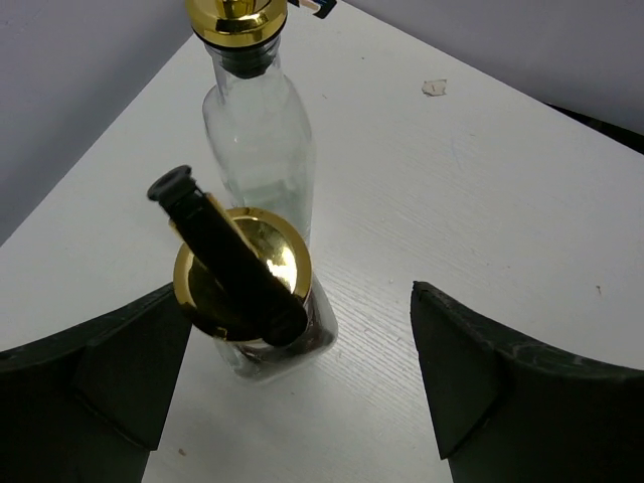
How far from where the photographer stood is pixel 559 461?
2.43 inches

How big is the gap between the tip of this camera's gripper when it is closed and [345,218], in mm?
246

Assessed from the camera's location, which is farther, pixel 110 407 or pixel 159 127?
pixel 159 127

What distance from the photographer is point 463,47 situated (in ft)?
1.469

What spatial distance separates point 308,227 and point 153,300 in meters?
0.259

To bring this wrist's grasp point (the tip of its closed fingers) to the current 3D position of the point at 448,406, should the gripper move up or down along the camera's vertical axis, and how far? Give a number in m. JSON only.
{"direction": "down", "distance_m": 0.027}

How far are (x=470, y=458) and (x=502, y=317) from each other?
1.010ft

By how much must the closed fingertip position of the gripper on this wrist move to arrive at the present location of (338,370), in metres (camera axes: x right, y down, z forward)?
(0.027, 0.093, 0.197)

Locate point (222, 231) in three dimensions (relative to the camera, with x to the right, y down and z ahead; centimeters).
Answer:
(-1.7, -0.3, 7.4)

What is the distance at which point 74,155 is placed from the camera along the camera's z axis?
42.0 centimetres

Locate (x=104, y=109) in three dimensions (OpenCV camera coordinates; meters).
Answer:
(-0.232, -0.150, 0.431)

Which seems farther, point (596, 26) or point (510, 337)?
point (596, 26)

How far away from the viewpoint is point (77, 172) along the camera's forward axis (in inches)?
15.53

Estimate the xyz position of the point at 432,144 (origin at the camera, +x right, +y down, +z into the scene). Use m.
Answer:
(0.124, -0.107, 0.416)

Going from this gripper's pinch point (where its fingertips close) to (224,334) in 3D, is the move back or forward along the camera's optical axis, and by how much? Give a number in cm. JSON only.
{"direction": "back", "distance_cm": 5.5}

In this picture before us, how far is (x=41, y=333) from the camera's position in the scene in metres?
0.347

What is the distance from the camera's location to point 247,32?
0.130 metres

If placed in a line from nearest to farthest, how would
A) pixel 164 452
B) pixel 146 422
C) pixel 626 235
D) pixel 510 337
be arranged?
1. pixel 510 337
2. pixel 146 422
3. pixel 164 452
4. pixel 626 235

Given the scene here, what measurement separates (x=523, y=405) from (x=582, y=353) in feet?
1.199

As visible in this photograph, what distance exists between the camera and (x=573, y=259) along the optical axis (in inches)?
15.14

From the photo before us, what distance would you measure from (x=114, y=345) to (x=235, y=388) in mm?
267

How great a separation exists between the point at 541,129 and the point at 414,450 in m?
0.354

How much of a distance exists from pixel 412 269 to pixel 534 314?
12.2cm

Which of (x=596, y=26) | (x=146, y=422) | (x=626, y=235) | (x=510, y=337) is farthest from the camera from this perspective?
(x=626, y=235)

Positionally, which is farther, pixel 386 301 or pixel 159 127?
pixel 159 127

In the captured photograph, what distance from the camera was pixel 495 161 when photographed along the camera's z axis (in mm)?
413

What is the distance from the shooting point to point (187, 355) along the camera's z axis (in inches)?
13.61
